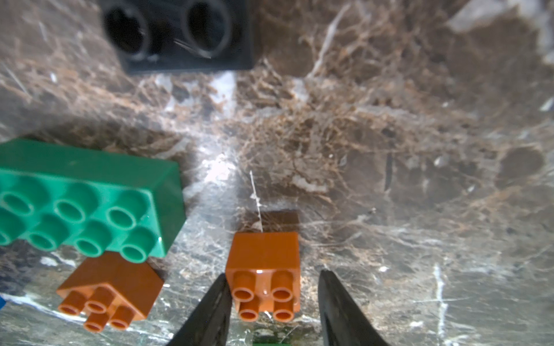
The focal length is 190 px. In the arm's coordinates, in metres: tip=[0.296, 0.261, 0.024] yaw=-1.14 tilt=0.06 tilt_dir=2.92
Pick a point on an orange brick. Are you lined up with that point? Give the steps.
Orange brick: at (264, 251)
Going straight down, the gripper lands at: (277, 282)
Gap right in the picture: about -0.006 m
Gap up in the picture: about 0.018 m
Picture right, in the arm's axes = (cos(yaw), sin(yaw)) = (cos(-1.14), sin(-1.14)) = (0.418, -0.909)
Picture up, in the arm's axes = (-sin(yaw), cos(yaw)) = (0.909, 0.418)
Move = gap right * picture right + gap up * picture up = -0.006 * (0.418, -0.909) + 0.018 * (0.909, 0.418) = (0.014, 0.013) m
Target = tip + move = (0.296, 0.261) + (0.014, 0.013) = (0.310, 0.274) m
Length of the move = sqrt(0.014^2 + 0.013^2) = 0.019 m
Lined up (within 0.02 m)? 0.019 < 0.02, so yes
